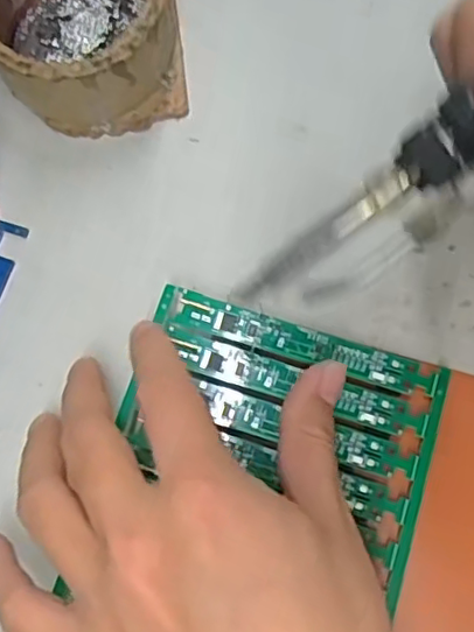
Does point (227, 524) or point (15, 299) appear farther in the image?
point (15, 299)

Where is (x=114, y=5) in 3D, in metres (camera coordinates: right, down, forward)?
(-0.060, -0.154, 0.333)

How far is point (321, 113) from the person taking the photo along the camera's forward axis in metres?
0.318

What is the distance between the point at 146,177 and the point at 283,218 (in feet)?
0.221

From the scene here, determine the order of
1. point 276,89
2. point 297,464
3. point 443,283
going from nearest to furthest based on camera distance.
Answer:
point 297,464 → point 443,283 → point 276,89

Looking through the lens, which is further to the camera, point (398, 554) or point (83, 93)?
point (83, 93)

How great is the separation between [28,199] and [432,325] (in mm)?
190

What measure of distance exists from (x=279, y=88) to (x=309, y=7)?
4.6 centimetres

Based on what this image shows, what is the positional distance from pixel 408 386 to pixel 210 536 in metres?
0.116

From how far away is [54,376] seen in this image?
0.298 meters

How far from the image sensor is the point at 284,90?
1.063 feet

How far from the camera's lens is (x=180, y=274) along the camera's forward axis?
1.003 ft

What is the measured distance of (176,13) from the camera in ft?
1.096

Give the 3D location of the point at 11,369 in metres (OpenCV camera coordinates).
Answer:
(-0.097, 0.023, 0.298)

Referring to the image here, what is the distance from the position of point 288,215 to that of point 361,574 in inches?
6.18

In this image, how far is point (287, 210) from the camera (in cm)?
30.6

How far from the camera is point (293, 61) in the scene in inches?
12.92

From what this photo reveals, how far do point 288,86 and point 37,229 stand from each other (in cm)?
13.6

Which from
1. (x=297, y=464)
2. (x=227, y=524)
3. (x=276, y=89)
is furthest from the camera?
(x=276, y=89)

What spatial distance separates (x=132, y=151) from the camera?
32.0 centimetres

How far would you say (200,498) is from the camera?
0.199 m

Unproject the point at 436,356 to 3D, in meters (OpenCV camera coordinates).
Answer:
(0.084, 0.017, 0.287)

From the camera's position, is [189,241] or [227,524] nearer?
[227,524]
